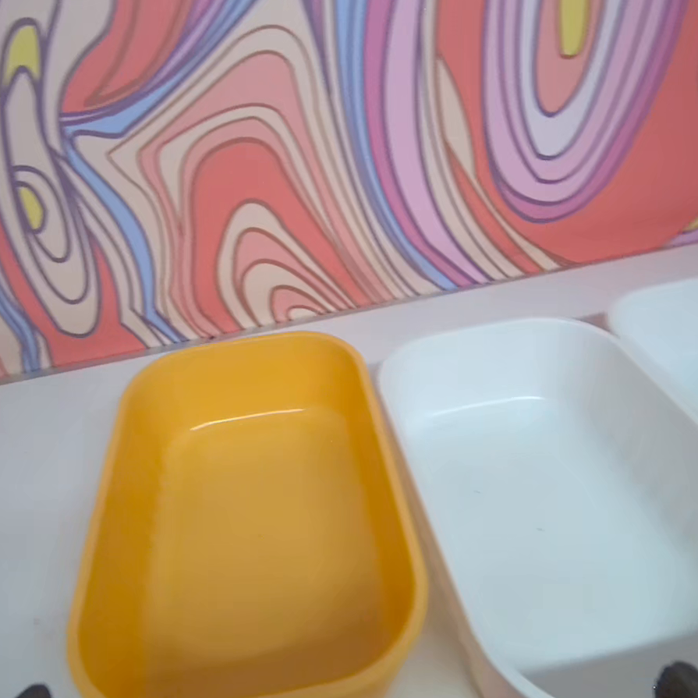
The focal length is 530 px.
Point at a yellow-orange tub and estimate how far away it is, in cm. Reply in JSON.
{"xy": [249, 526], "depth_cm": 34.6}
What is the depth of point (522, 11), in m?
0.437
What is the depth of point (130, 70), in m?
0.409
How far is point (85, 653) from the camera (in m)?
0.232
